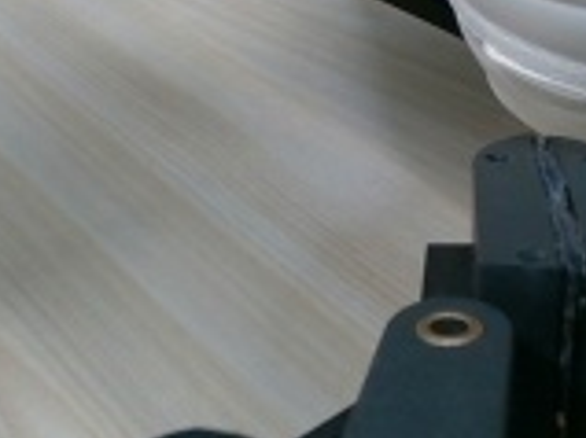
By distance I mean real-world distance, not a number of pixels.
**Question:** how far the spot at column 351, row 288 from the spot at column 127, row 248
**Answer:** 72 mm or so.

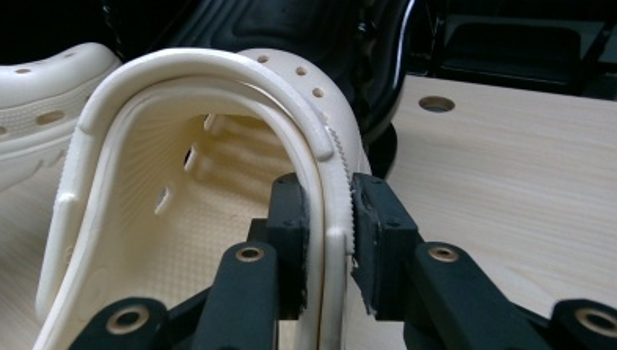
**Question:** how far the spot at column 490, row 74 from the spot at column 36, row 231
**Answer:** 1211 mm or so.

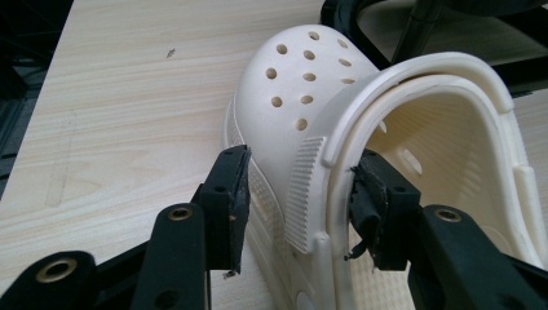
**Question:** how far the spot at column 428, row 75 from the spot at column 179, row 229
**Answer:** 90 mm or so.

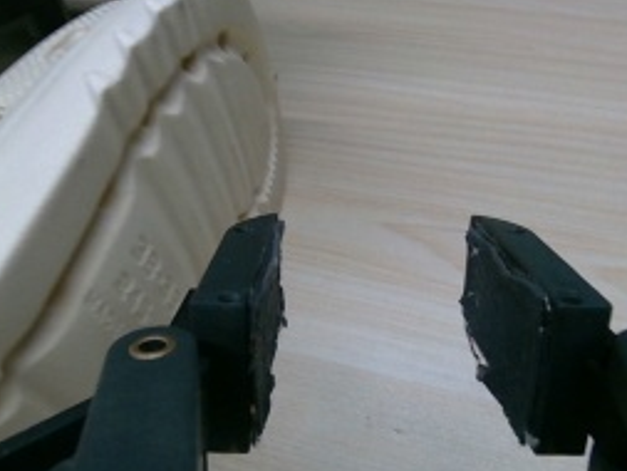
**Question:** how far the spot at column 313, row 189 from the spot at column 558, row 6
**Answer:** 244 mm or so.

